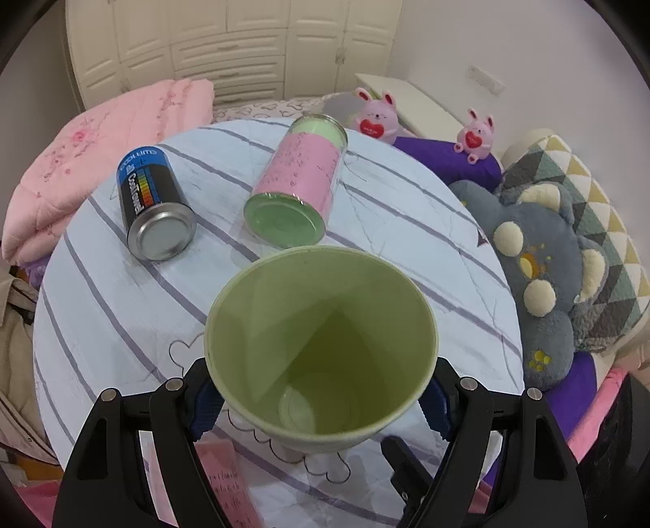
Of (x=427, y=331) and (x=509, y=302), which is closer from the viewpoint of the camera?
(x=427, y=331)

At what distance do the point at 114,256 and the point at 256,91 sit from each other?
1.804m

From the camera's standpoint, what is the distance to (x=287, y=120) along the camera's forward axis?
0.332 meters

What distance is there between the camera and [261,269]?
0.310 ft

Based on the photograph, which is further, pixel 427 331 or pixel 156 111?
pixel 156 111

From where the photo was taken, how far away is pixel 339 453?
0.449ft

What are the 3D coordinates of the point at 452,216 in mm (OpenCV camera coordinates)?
(156, -60, 261)

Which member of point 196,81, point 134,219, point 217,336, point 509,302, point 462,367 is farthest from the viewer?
point 196,81

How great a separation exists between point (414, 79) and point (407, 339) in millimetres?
1803

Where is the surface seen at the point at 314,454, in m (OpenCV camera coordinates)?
(-0.004, 0.127, 0.136)

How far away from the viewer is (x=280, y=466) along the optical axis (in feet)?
0.422

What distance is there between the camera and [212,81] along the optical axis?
4.142 ft

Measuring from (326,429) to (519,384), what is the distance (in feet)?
0.658

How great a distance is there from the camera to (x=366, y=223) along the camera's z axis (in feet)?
0.786

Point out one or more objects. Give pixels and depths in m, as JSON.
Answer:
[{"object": "pink-labelled jar", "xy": [296, 187], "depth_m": 0.170}, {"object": "pale green cup", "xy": [320, 349], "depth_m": 0.131}]

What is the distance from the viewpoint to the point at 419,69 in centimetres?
114.3

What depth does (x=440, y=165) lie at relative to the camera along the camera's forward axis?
583mm

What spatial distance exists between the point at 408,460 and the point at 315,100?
5.438 ft
